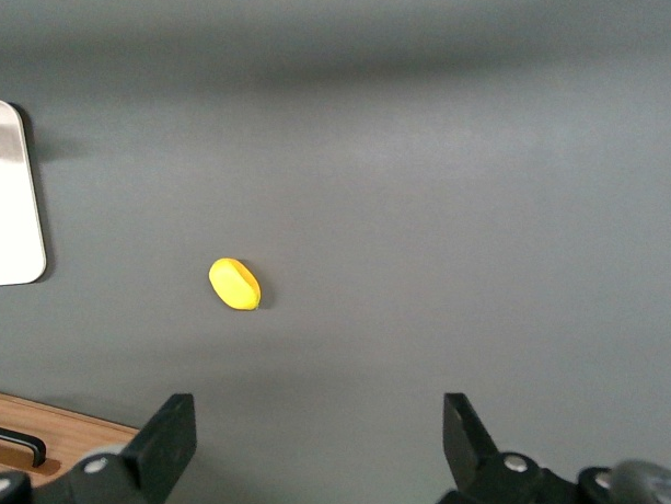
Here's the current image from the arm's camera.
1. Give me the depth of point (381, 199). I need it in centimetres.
58.8
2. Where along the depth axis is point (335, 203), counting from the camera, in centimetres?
59.1
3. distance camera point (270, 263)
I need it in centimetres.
60.8
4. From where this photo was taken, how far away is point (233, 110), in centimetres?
57.8
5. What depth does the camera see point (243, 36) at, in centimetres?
56.4
